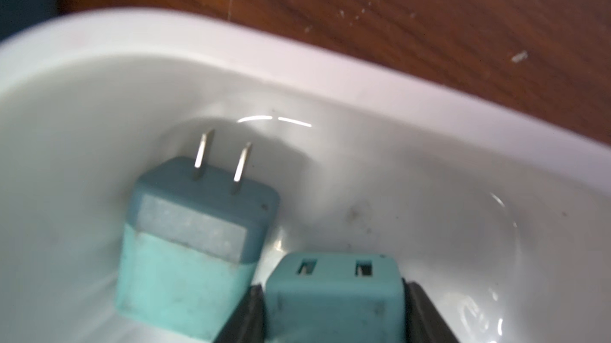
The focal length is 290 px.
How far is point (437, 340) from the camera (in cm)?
7.1
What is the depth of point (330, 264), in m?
0.090
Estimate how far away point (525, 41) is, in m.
0.095
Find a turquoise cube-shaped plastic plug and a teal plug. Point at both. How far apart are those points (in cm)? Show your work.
Turquoise cube-shaped plastic plug: pixel (333, 297), depth ~ 7.6 cm
Teal plug: pixel (201, 215), depth ~ 8.2 cm
Gap across the image ~ 4.1 cm
Depth gap = 8.2 - 7.6 = 0.6 cm
Distance = sqrt(gap across the image**2 + depth gap**2) = sqrt(4.1**2 + 0.6**2) = 4.1 cm
